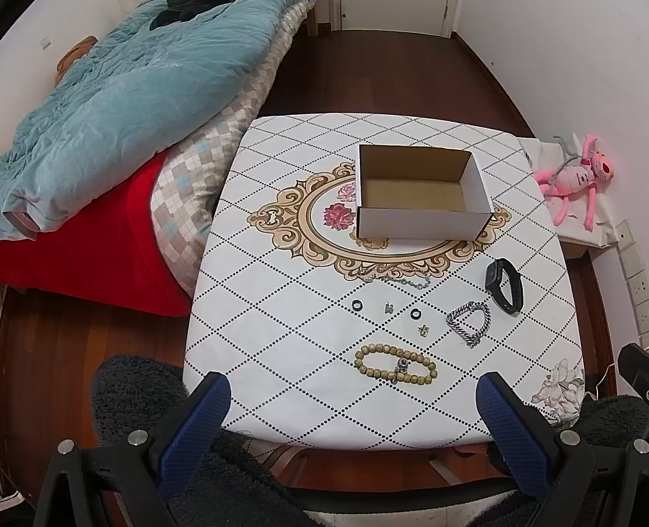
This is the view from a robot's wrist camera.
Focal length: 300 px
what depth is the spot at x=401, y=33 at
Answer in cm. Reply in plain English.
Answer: In this image, the depth of the spot at x=401, y=33 is roughly 175.7cm.
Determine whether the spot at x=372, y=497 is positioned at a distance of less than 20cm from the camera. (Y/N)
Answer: N
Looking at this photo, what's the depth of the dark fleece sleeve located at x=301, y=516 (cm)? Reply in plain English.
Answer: The dark fleece sleeve located at x=301, y=516 lies at roughly 22.6cm from the camera.
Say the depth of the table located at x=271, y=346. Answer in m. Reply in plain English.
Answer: From the viewpoint of this photo, the table located at x=271, y=346 is 0.350m away.
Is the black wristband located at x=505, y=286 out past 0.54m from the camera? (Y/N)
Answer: N
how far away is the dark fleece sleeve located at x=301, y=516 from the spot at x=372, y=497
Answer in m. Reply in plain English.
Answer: The estimated distance from the dark fleece sleeve located at x=301, y=516 to the spot at x=372, y=497 is 0.113m.
